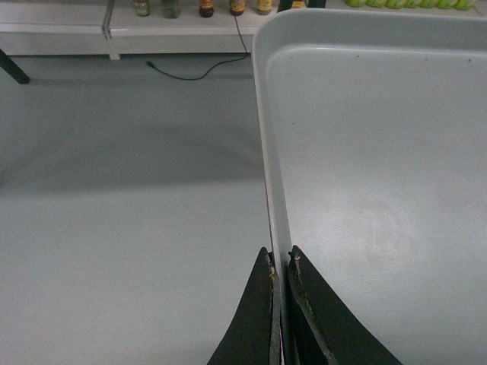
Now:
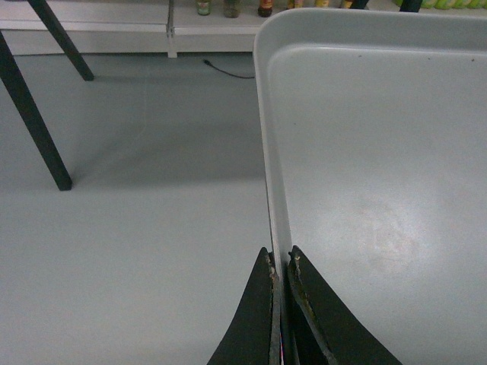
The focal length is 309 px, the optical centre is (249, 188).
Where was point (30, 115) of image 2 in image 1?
out of view
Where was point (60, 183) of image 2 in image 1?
out of view
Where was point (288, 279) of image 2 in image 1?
on the gripper
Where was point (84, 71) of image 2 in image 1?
[17, 74]
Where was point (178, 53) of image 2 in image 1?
[120, 55]
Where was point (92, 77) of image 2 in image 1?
[27, 80]
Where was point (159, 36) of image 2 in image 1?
[98, 38]
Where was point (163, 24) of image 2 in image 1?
[99, 25]
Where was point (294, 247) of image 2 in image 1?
on the gripper
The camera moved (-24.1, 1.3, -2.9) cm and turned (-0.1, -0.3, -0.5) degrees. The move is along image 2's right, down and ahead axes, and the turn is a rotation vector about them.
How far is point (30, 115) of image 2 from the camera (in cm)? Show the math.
Same point in image 1: out of view, so can't triangulate
Estimated depth ≈ 83.4 cm
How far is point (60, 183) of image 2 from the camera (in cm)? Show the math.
Same point in image 1: out of view, so can't triangulate
Estimated depth ≈ 100.4 cm
